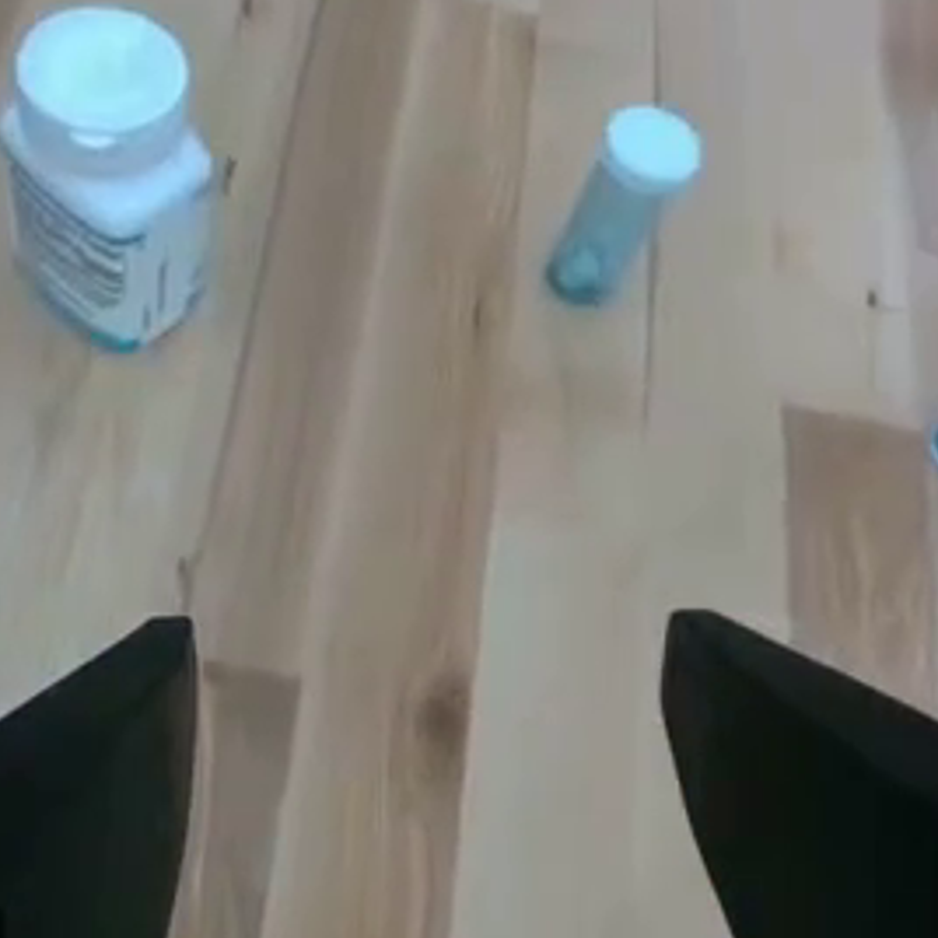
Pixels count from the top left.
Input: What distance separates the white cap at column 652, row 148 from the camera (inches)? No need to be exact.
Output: 12 inches
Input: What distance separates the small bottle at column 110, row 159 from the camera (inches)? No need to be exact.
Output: 10 inches
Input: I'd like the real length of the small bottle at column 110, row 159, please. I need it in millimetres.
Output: 88 millimetres
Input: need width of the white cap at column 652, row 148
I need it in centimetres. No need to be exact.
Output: 3 centimetres
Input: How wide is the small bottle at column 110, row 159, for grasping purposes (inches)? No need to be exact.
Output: 2 inches
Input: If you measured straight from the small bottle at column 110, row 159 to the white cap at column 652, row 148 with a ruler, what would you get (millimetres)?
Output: 145 millimetres
